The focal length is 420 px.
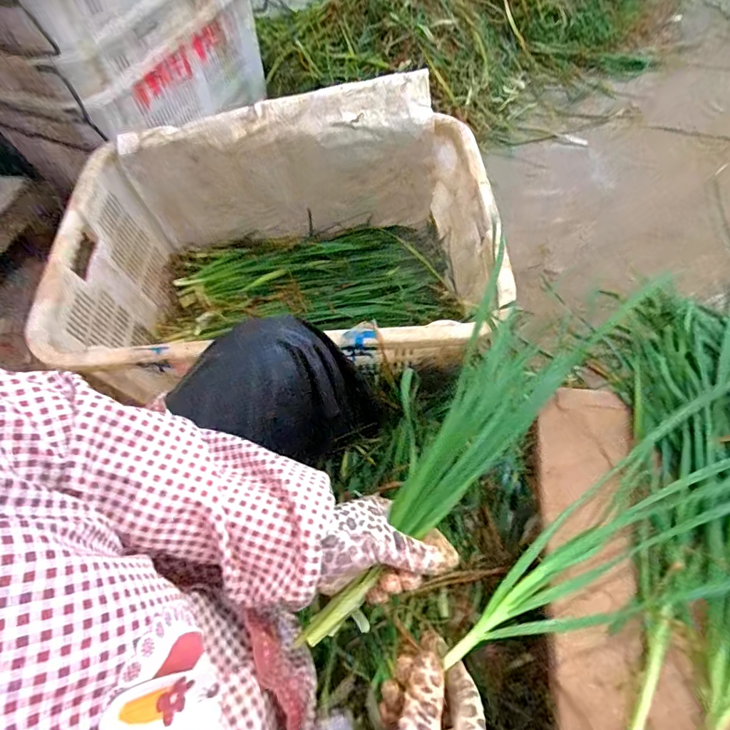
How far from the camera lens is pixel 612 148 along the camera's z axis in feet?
3.968

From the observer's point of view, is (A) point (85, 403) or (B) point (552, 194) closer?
(A) point (85, 403)

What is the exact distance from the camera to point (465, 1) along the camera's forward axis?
1.342 meters

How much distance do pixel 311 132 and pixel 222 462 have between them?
637 millimetres

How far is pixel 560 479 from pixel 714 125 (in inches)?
53.90

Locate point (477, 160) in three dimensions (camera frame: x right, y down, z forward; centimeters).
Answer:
(17.7, -32.3, 66.6)

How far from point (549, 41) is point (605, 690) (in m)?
1.719

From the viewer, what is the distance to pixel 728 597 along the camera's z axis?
364 millimetres

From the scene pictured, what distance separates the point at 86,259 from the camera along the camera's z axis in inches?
28.44

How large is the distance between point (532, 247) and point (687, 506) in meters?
0.806

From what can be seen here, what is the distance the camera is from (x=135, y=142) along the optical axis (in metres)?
0.760

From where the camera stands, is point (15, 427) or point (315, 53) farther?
point (315, 53)

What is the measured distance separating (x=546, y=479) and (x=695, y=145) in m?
1.289

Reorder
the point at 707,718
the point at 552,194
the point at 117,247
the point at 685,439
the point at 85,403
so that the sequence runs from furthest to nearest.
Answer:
the point at 552,194
the point at 117,247
the point at 685,439
the point at 707,718
the point at 85,403

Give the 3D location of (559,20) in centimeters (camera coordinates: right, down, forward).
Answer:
(63.2, -112.1, 137.4)

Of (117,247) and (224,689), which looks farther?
(117,247)

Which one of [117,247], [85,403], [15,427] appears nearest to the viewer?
[15,427]

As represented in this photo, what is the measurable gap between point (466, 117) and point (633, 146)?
481 millimetres

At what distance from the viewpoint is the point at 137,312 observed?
0.826 m

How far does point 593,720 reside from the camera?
357 millimetres

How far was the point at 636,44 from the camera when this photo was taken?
54.09 inches

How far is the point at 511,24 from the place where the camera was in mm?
1384

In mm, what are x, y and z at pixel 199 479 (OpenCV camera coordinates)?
(-123, 85, 314)
